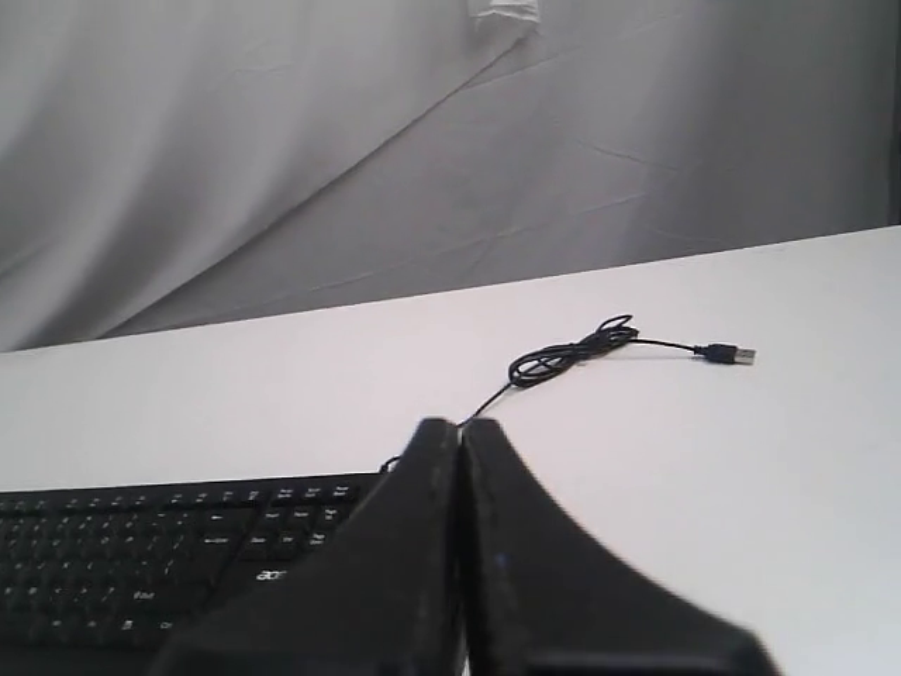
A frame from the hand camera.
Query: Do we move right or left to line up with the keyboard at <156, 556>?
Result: left
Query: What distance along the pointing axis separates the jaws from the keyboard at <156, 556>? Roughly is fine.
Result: 0.24 m
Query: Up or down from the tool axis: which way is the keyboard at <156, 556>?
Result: down
